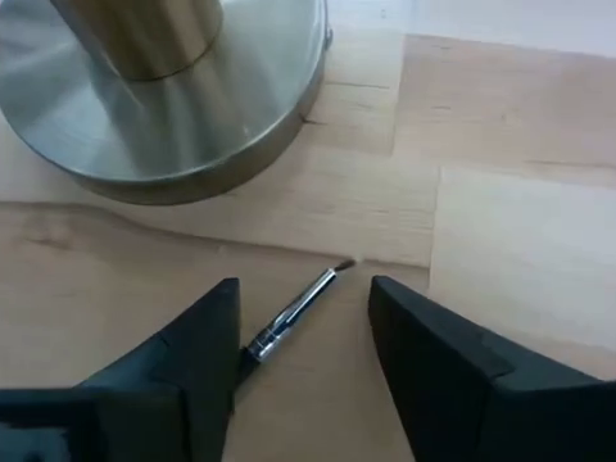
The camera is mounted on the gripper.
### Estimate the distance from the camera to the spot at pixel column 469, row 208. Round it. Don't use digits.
five inches

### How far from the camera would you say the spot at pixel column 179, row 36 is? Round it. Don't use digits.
four inches

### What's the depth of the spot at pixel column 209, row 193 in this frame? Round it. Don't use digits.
five inches

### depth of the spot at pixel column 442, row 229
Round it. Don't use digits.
five inches

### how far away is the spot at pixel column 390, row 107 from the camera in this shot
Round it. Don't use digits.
five inches

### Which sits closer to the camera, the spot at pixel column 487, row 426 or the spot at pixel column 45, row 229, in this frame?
the spot at pixel column 487, row 426

